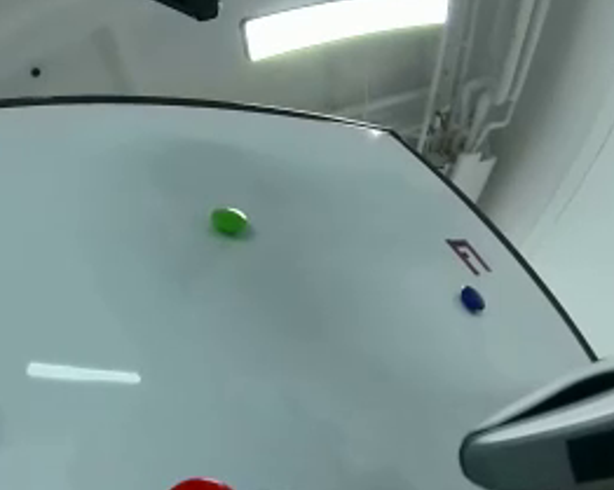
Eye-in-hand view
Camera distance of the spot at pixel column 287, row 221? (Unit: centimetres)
34
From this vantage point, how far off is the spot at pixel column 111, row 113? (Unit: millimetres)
381
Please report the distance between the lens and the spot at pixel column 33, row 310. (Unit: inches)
6
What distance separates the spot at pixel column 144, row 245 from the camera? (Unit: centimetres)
24
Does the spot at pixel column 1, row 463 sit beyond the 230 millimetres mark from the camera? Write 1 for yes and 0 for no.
0
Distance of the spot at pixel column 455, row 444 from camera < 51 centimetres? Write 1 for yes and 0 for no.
1
